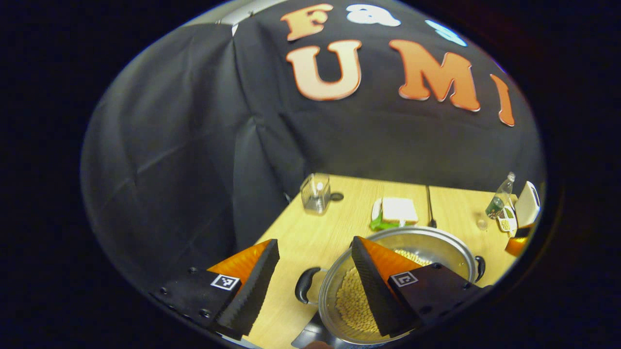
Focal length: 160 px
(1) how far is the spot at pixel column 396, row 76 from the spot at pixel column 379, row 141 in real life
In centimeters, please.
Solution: 30.2
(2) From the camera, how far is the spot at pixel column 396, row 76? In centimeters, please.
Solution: 36.4
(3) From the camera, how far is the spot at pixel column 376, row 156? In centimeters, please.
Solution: 60.8
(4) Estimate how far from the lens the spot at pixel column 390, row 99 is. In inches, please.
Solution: 17.0
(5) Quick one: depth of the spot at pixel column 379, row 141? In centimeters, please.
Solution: 55.7
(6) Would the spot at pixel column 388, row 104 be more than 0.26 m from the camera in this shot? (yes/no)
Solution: yes
